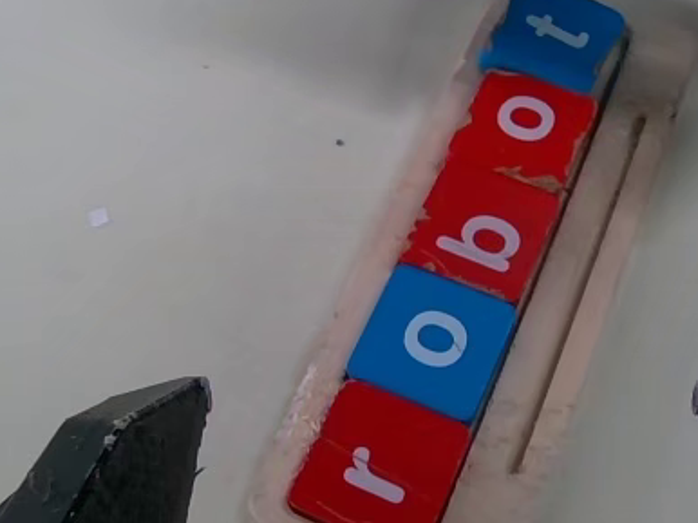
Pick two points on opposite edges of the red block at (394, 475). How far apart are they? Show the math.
True span: about 3.2 cm
Opposite edges: (316, 440), (448, 500)
Span in the image = sqrt((448 - 316)^2 + (500 - 440)^2) = 145 px
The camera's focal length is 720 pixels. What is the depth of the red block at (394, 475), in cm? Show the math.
Depth = focal length * true span / span in the image = 720 * 3.2 / 145 = 15.9 cm
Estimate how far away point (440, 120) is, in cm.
19.8
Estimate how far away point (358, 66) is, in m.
0.208
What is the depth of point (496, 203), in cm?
17.3
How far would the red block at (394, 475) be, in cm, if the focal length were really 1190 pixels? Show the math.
Depth = focal length * true span / span in the image = 1190 * 3.2 / 145 = 26.3 cm
